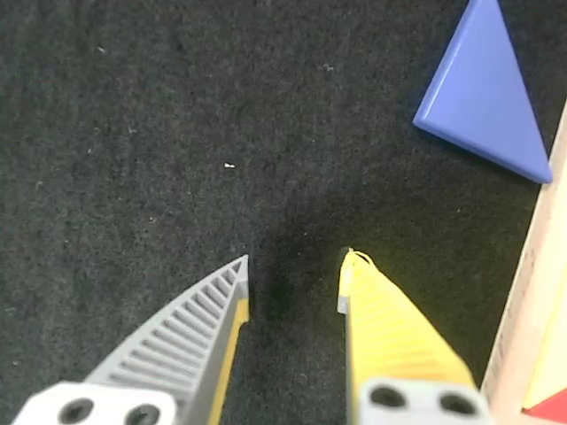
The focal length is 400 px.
**Question:** Depth of the black table at (133, 133) from the viewer? A rough figure will do. Reply in plain English.
**Answer:** The black table at (133, 133) has a depth from the camera of 13 centimeters.

**Question:** Could you work out the distance between the spot at pixel (283, 403) and the blue triangle at (487, 111)? A rough figure will do. Reply in plain English.
**Answer:** distance from the spot at pixel (283, 403) to the blue triangle at (487, 111) is roughly 12 centimeters

**Question:** Camera-to-blue triangle at (487, 111) range? A rough figure will do. Reply in plain English.
**Answer:** The depth of the blue triangle at (487, 111) is 13 centimeters.

